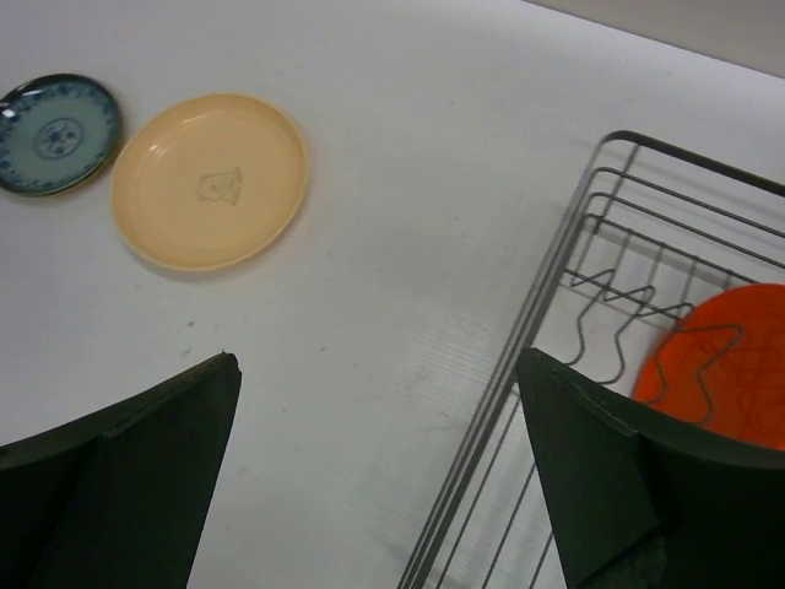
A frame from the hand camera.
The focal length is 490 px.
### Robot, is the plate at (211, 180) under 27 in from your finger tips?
yes

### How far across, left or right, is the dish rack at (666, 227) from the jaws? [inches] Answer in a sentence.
Compared with the fingertips, the dish rack at (666, 227) sits off to the side by 10.3 in to the right.

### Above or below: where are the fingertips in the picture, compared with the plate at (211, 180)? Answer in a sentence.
In the picture, the fingertips are below the plate at (211, 180).

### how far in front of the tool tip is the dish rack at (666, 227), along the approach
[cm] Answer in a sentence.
Along where the gripper points, the separation between its tips and the dish rack at (666, 227) is 26.0 cm.

